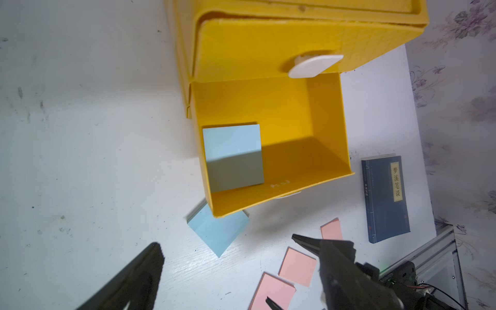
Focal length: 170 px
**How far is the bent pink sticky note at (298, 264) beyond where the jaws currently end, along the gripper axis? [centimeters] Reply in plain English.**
Around 15.6 cm forward.

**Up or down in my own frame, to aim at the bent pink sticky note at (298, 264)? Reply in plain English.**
In the picture, down.

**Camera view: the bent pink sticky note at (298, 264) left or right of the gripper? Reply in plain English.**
The answer is right.

